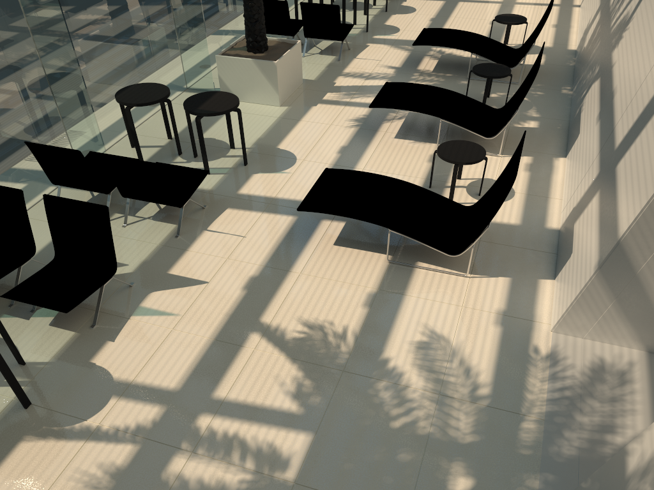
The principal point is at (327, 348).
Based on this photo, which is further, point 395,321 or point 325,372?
point 395,321

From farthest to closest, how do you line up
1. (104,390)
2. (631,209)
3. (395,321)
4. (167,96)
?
(167,96)
(395,321)
(104,390)
(631,209)

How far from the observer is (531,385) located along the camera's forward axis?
458 centimetres

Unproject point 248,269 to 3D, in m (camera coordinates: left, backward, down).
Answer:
(0.80, -5.71, -0.81)

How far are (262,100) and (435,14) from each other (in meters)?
5.59

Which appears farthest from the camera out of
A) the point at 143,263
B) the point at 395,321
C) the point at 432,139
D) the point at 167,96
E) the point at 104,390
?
the point at 432,139

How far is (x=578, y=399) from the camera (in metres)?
4.46

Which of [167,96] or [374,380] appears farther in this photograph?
[167,96]

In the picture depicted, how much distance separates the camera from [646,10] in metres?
6.16

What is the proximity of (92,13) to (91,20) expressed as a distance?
9 cm

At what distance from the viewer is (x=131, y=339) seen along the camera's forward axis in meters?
5.02

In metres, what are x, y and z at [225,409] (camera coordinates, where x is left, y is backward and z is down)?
(0.81, -4.44, 0.49)

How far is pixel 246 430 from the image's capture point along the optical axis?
429 centimetres

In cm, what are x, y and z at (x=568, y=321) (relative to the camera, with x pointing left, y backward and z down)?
(-211, -487, -23)

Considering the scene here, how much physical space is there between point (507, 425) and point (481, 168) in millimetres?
4101

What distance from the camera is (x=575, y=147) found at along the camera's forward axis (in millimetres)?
6957

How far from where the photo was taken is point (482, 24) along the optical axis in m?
11.3

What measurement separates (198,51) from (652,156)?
6982mm

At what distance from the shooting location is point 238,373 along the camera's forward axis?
4.71 m

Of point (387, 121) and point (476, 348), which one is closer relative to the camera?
point (476, 348)

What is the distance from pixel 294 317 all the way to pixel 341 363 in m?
0.74

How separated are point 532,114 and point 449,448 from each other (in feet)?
20.5

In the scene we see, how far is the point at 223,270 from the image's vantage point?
5.71m
